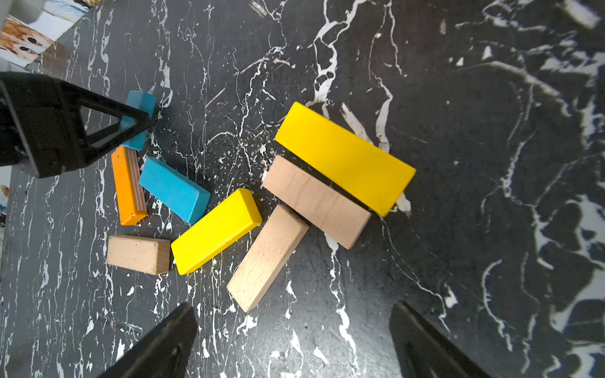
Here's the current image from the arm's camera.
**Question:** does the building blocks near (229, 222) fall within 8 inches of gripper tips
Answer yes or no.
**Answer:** Yes.

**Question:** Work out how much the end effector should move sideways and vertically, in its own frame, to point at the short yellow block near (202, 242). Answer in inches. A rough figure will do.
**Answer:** The gripper should go 3 inches to the left and 1 inch down.

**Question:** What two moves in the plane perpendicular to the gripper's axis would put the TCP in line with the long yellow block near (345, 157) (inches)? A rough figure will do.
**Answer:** Right by 1 inch; up by 2 inches.

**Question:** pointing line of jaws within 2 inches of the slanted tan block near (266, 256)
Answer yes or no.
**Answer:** Yes.

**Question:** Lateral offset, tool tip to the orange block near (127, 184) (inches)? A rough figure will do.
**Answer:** Left by 7 inches.

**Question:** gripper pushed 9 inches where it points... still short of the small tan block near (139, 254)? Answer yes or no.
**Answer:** No.

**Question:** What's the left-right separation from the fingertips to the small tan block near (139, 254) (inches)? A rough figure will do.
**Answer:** Left by 6 inches.

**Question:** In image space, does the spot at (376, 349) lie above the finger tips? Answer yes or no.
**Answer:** No.

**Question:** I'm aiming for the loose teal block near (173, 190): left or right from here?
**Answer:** Left.

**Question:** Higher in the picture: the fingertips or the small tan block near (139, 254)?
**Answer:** The small tan block near (139, 254) is higher in the picture.

